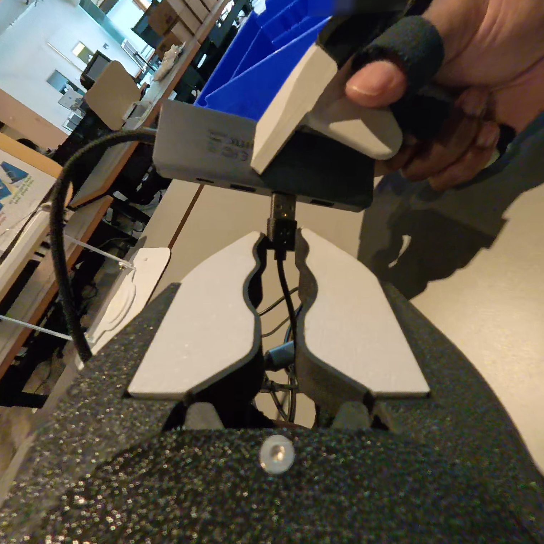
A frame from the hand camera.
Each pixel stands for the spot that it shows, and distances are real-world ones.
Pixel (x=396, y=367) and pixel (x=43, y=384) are 3.792 m apart.
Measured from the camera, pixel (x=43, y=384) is 2.938 m away.
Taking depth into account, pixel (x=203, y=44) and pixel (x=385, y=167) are 2.520 m apart.
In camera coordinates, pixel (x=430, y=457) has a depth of 0.051 m.
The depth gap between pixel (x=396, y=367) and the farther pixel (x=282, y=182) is 0.067 m.
